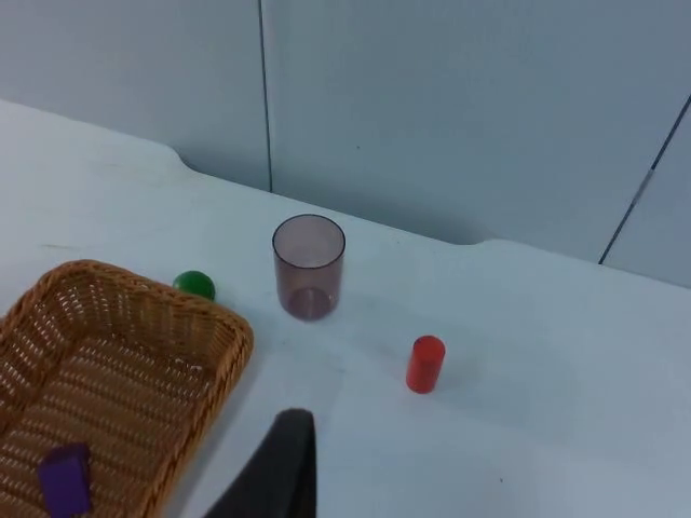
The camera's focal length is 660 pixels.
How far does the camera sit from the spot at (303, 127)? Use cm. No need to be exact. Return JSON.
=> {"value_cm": 75}
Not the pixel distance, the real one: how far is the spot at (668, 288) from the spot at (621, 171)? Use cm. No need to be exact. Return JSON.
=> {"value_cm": 17}
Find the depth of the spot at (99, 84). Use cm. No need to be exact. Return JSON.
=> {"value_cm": 81}
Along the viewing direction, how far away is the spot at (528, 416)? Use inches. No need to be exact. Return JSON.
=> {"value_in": 25}
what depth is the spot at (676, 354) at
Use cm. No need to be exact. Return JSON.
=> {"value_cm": 68}
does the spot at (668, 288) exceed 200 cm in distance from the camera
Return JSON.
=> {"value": false}
